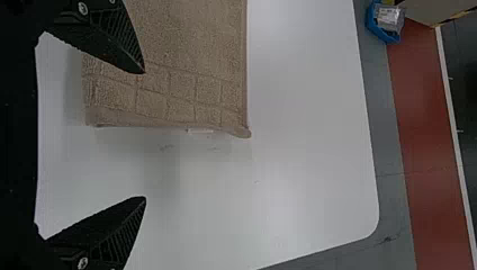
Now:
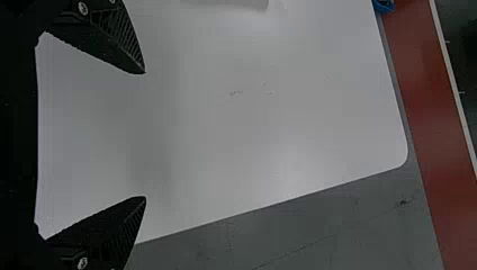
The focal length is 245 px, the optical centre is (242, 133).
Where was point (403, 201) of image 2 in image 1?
[388, 238]
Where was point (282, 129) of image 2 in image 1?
[222, 195]
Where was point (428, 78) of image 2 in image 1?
[427, 112]
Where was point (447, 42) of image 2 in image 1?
[450, 78]
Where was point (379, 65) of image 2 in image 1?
[357, 119]
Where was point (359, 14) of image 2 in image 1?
[341, 59]
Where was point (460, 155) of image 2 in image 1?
[452, 195]
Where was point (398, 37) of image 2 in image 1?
[401, 68]
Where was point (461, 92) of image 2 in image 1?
[460, 131]
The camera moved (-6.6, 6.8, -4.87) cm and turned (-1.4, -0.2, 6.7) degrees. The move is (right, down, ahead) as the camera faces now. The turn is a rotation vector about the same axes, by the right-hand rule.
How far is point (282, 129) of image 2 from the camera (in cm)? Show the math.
Same point in image 1: (222, 195)
Lens distortion: small
Without the rotation = (222, 195) rotated by (1.4, 0.2, -6.7) degrees = (230, 191)
Shift in y = 191 - 129 = 62 px
Pixels from centre = 191 - 133 = 58 px
Depth = (focal length * move down - pixels from centre * move ahead) / shift = (245 * 6.8 - 58 * (-4.87)) / 62 = (1666 - (-282.46)) / 62 = 1948.46 / 62 = 31.4 cm
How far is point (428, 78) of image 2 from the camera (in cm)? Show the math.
Same point in image 1: (427, 112)
Lens distortion: small
Without the rotation = (427, 112) rotated by (1.4, 0.2, -6.7) degrees = (425, 84)
Shift in y = 84 - 78 = 6 px, too small to triangulate
Depth ≈ 211.1 cm
